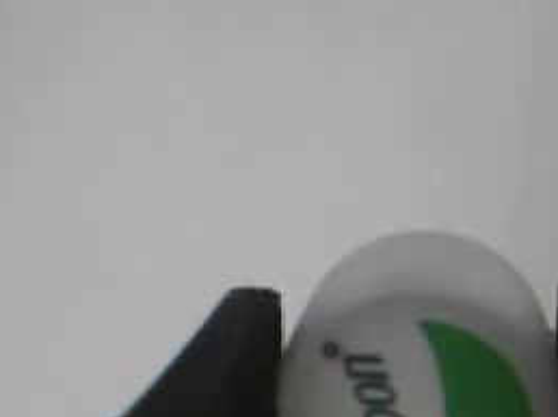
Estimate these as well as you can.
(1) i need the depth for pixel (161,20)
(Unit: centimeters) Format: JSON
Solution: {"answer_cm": 29.9}
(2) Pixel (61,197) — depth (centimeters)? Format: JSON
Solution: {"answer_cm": 31.2}
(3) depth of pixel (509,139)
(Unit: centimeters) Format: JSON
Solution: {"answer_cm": 29.8}
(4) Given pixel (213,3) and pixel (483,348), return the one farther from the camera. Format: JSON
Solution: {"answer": "pixel (213,3)"}
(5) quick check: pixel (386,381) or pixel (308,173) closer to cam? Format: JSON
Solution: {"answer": "pixel (386,381)"}
